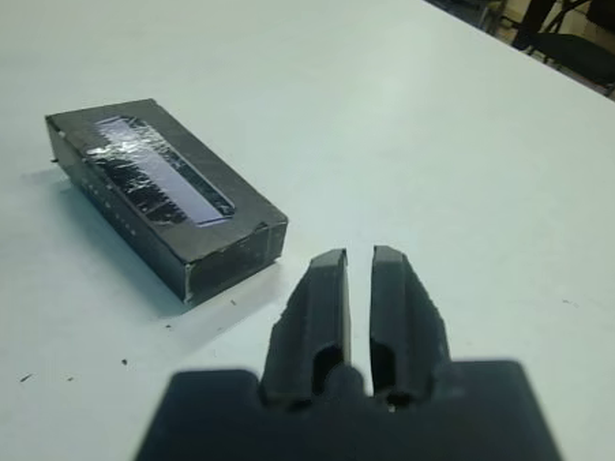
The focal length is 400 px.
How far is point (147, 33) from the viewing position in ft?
1.214

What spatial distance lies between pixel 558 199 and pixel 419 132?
12.1 cm

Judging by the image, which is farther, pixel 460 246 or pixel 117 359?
pixel 460 246

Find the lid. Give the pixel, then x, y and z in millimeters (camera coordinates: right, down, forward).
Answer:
(161, 176), at (-68, -25, 204)

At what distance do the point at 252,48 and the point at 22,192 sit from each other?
246mm

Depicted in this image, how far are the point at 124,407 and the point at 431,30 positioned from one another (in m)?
0.562

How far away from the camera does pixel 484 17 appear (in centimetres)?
243.8

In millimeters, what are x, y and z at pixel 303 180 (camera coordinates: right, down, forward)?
(-2, -31, 259)

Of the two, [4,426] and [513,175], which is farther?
[513,175]

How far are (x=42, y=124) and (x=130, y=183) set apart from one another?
100 millimetres

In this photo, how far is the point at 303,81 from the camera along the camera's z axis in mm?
361

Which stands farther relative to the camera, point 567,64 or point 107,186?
point 567,64

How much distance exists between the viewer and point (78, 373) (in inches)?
5.97

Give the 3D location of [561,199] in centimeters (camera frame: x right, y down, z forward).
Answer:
(19.6, -2.5, 29.7)

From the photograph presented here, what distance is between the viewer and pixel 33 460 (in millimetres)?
129

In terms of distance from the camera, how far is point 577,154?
36.0 centimetres

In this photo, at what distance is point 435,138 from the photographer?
33.2 cm

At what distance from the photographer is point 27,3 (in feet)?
1.222
